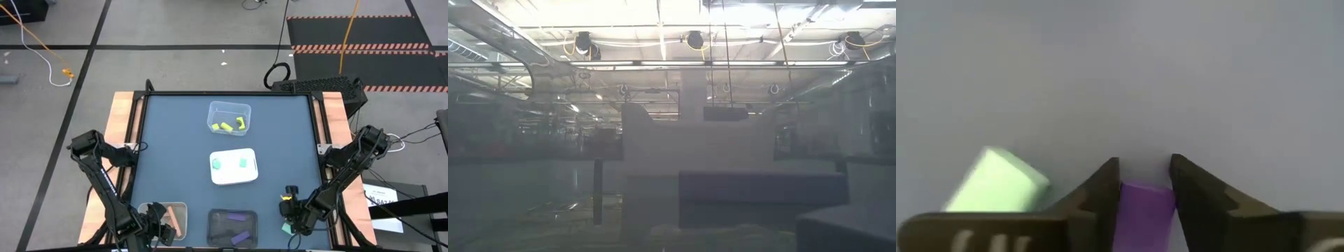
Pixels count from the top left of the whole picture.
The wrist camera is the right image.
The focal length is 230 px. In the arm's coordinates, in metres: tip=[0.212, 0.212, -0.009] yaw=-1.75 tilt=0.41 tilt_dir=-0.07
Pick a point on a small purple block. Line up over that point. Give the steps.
Small purple block: pixel (1142, 210)
Where the gripper would land: (1142, 165)
Error right in the picture ~ 0.000 m
Error up in the picture ~ -0.018 m
Picture right, in the arm's axes = (cos(yaw), sin(yaw)) = (cos(-1.75), sin(-1.75)) = (-0.178, -0.984)
Picture up, in the arm's axes = (-sin(yaw), cos(yaw)) = (0.984, -0.178)
Move = error right * picture right + error up * picture up = 0.000 * (-0.178, -0.984) + (-0.018) * (0.984, -0.178) = (-0.018, 0.003) m
Goal = tip + move = (0.212, 0.212) + (-0.018, 0.003) = (0.194, 0.215) m
Distance to move = sqrt((-0.018)**2 + 0.003**2) = 0.018 m
Already lined up (within 0.02 m)? 0.018 < 0.02, so yes
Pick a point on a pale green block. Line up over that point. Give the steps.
Pale green block: pixel (997, 188)
Where the gripper would land: (1142, 165)
Error right in the picture ~ -0.063 m
Error up in the picture ~ -0.008 m
Picture right, in the arm's axes = (cos(yaw), sin(yaw)) = (cos(-1.75), sin(-1.75)) = (-0.178, -0.984)
Picture up, in the arm's axes = (-sin(yaw), cos(yaw)) = (0.984, -0.178)
Move = error right * picture right + error up * picture up = -0.063 * (-0.178, -0.984) + (-0.008) * (0.984, -0.178) = (0.003, 0.063) m
Goal = tip + move = (0.212, 0.212) + (0.003, 0.063) = (0.215, 0.275) m
Distance to move = sqrt(0.003**2 + 0.063**2) = 0.063 m
Already lined up (within 0.02 m)? 0.063 >= 0.02, so no
